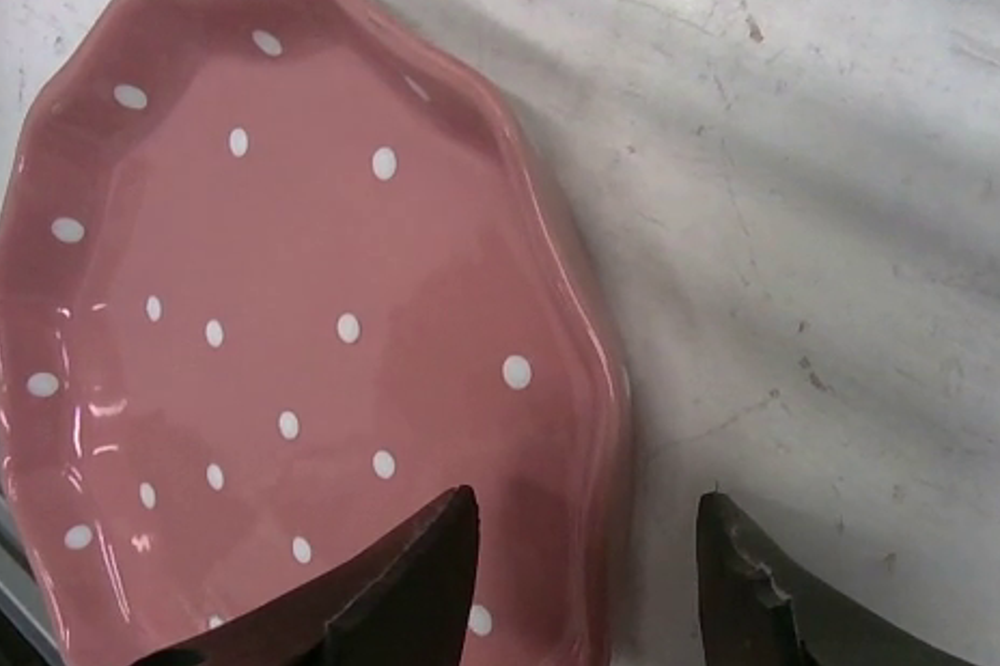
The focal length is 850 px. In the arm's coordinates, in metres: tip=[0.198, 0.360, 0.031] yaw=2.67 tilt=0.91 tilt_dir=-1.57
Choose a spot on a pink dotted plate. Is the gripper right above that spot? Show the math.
Pink dotted plate: at (292, 294)
Where the gripper would land: (585, 514)
Gap right in the image: about -0.077 m
Gap up in the image: about 0.039 m
Image right, in the arm's axes = (cos(yaw), sin(yaw)) = (cos(2.67), sin(2.67)) = (-0.891, 0.454)
Image up, in the arm's axes = (-sin(yaw), cos(yaw)) = (-0.454, -0.891)
Move = gap right * image right + gap up * image up = -0.077 * (-0.891, 0.454) + 0.039 * (-0.454, -0.891) = (0.051, -0.070) m
Goal = tip + move = (0.198, 0.360) + (0.051, -0.070) = (0.249, 0.290) m
Distance to move = sqrt(0.051^2 + (-0.070)^2) = 0.087 m
Lined up (within 0.02 m)? 0.087 >= 0.02, so no
